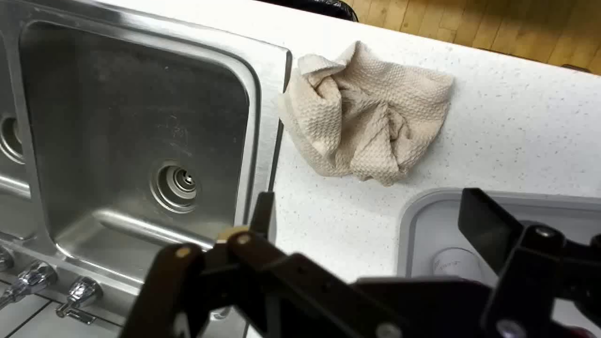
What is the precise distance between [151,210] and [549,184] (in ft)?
2.25

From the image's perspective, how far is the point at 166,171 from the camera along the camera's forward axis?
0.70 meters

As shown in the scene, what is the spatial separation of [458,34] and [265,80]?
3.186 ft

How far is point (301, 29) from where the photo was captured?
15.31 inches

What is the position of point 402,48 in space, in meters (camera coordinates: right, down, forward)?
(0.107, -0.126, 0.369)

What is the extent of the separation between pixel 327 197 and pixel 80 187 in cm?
53.6

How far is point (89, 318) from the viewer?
2.133 ft

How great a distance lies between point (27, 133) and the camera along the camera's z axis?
56.2 centimetres

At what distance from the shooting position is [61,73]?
0.58 meters

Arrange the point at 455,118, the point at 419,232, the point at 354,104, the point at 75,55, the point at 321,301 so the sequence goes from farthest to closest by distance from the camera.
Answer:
the point at 75,55, the point at 419,232, the point at 455,118, the point at 354,104, the point at 321,301

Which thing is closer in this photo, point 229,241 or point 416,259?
point 229,241

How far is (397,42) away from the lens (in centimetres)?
36.8

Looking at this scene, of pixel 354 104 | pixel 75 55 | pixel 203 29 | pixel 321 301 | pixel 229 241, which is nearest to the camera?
pixel 321 301

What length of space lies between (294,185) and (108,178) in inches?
18.36

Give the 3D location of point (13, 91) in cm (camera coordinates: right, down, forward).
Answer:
(-45.1, -11.4, 53.3)

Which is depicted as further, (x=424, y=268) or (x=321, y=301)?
(x=424, y=268)

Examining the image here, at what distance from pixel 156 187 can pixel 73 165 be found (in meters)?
0.15

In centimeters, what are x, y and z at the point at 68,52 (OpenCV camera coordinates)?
(-39.9, -19.1, 58.2)

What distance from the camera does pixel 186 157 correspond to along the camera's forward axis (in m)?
0.65

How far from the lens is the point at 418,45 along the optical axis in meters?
0.36

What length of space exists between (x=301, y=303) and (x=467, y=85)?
35.6 centimetres

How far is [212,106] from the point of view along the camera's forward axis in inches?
23.26

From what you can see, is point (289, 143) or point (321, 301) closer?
point (321, 301)
